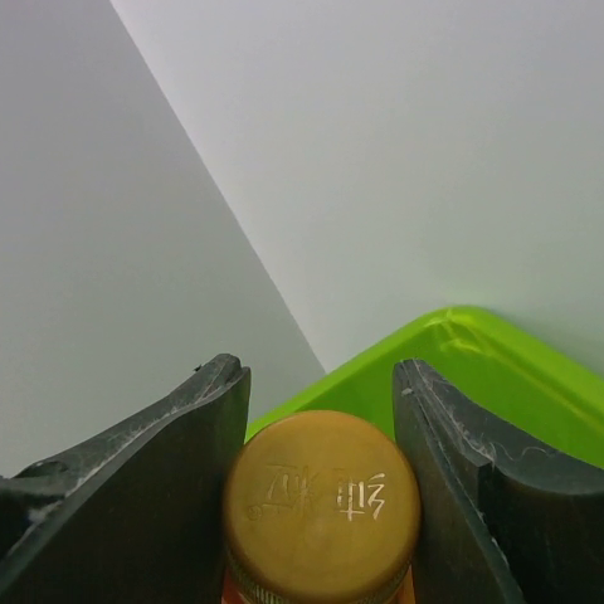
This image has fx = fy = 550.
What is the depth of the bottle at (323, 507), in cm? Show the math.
Real size ~ 3.2 cm
Edges: (223, 507), (419, 507)
Size in pixels = 419 - 223 = 196 px
Depth = focal length * real size / size in pixels = 550 * 3.2 / 196 = 9.0 cm
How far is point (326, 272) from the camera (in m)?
0.51
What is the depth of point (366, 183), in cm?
39.8
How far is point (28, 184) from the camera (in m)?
0.43
